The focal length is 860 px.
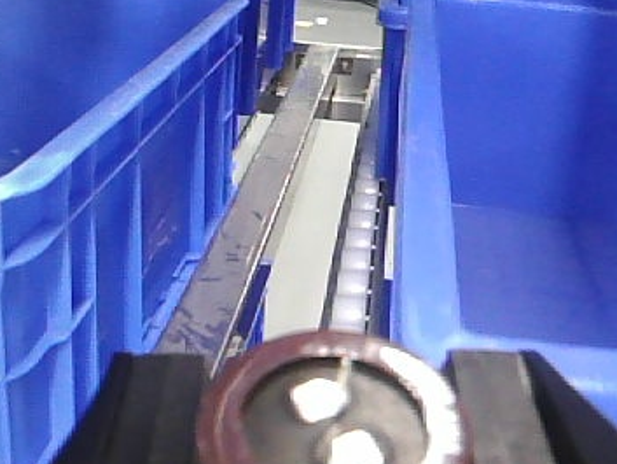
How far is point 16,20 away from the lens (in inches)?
26.77

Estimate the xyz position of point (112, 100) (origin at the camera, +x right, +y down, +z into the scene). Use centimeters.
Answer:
(-8.8, -5.9, 38.9)

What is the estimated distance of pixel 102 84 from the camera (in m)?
0.690

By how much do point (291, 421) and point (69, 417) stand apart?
0.314m

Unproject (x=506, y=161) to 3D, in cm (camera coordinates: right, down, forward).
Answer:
(15.3, -5.4, 66.6)

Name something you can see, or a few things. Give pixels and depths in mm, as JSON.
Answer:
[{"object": "cylindrical capacitor", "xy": [332, 445], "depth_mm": 84}]

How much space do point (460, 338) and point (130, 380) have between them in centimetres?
13.8

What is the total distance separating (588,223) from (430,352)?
486 millimetres

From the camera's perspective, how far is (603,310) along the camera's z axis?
22.39 inches

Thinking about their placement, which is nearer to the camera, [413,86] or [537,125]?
[413,86]

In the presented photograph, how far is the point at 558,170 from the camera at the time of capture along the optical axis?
662mm

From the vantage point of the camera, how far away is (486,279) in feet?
1.959

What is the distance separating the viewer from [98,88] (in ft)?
2.270

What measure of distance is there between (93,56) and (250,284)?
24.9cm

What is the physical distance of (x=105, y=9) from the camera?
0.665 meters

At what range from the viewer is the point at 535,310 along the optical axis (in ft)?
1.860

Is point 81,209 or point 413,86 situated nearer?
point 81,209

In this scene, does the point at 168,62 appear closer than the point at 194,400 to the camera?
No
